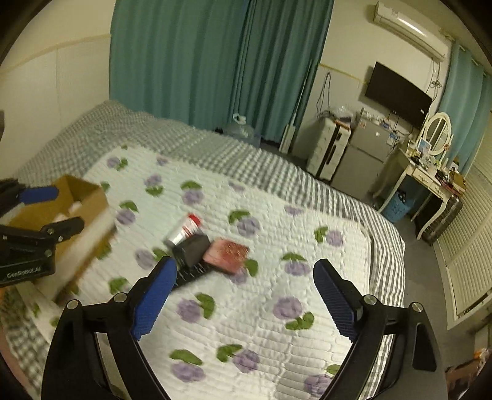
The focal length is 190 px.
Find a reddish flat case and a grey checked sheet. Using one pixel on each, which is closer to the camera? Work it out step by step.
Reddish flat case: pixel (226, 252), depth ≈ 34.3 cm
Grey checked sheet: pixel (215, 151), depth ≈ 52.4 cm
Compare the depths: 34.3 < 52.4
Closer to the camera: reddish flat case
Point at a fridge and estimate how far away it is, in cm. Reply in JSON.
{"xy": [365, 151], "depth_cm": 142.6}
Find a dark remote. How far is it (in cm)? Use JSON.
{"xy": [192, 273], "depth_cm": 30.9}
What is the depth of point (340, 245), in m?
0.37
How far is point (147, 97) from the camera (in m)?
1.07
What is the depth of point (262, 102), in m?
1.96
